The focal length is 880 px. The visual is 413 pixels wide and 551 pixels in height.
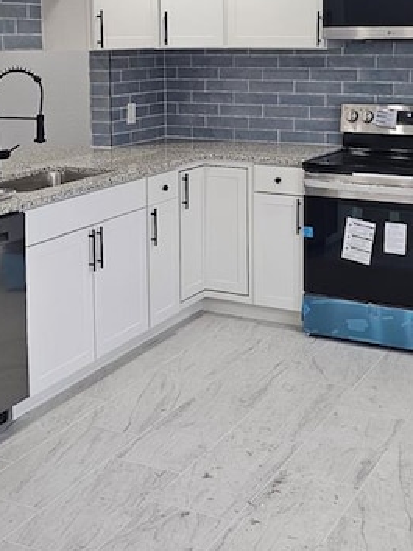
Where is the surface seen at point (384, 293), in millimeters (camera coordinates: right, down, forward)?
(853, 78, 4265)

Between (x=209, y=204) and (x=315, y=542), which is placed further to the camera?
(x=209, y=204)

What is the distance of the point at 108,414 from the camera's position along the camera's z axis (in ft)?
12.0

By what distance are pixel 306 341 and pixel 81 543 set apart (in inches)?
76.0

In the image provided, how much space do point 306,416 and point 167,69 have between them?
2531 mm

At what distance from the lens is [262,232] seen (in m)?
4.57

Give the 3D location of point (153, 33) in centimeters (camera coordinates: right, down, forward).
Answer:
(-28, -128, 455)

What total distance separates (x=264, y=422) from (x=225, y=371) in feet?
1.81

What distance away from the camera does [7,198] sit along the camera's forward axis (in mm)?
3273

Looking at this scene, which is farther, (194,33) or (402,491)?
(194,33)

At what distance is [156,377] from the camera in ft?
13.2

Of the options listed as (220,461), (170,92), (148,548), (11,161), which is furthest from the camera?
(170,92)

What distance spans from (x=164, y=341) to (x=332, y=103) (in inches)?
64.0

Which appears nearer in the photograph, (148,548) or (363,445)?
(148,548)

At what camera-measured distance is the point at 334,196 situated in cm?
430

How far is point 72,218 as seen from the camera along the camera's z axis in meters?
3.65

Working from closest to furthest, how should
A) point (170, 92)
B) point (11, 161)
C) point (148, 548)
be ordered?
point (148, 548), point (11, 161), point (170, 92)

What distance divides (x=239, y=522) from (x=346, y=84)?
2.71 metres

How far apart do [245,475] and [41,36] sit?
235 centimetres

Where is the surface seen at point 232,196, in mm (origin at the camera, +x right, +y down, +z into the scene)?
(139, -415, 4592)

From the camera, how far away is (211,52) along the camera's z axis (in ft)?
16.8

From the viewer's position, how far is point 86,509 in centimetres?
297

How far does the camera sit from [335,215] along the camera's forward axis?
4313 mm
